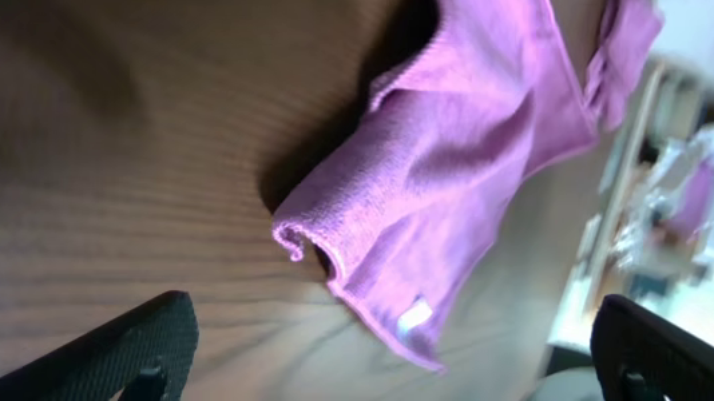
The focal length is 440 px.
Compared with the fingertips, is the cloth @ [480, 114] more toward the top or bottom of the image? top
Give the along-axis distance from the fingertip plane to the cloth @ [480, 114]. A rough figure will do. 23cm
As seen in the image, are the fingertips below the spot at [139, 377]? no
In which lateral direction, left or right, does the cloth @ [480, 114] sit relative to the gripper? right
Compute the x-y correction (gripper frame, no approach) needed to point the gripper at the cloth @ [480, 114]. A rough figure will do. right 7cm and down 4cm
